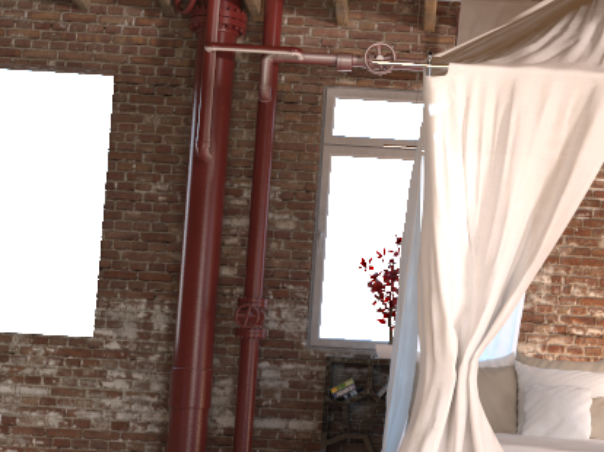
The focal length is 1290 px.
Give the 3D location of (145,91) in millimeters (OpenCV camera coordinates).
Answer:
(-1049, -911, 8900)

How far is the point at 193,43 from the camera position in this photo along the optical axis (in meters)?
8.90

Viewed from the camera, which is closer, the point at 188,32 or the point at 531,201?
the point at 531,201

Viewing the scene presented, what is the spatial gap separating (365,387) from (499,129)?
3.74 meters

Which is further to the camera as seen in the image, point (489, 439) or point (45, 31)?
point (45, 31)

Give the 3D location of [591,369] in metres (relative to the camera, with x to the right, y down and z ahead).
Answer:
(1.65, 0.82, 7.17)

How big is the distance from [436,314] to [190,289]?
3.57m

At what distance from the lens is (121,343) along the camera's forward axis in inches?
345

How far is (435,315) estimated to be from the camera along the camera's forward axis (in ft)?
16.7

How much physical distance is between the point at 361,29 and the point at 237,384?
2.54 metres

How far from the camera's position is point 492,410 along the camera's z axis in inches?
272

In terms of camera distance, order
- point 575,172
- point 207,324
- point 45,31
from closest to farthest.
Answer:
point 575,172 < point 207,324 < point 45,31

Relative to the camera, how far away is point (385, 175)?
347 inches

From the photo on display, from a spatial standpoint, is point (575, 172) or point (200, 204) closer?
point (575, 172)

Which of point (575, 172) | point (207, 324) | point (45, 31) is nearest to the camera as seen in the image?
point (575, 172)

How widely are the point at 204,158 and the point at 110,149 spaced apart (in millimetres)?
825

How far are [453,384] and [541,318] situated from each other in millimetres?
3619

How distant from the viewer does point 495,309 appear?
5163mm

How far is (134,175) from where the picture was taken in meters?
8.85

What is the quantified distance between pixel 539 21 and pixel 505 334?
234 cm

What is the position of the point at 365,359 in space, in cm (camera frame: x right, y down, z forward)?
(42, 86, 830)

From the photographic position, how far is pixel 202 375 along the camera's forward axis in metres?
8.39

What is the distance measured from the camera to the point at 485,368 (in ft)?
23.4
